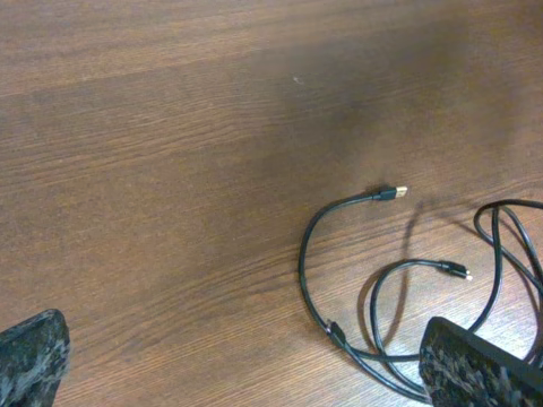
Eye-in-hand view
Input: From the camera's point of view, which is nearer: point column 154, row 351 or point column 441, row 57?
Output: Point column 154, row 351
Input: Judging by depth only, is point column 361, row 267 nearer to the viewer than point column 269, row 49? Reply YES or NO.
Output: YES
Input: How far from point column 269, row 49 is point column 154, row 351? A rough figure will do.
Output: 36 cm
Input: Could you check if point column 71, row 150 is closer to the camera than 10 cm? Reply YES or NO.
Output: NO
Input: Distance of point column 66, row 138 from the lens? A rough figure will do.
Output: 35 cm
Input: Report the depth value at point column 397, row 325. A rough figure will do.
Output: 37 cm
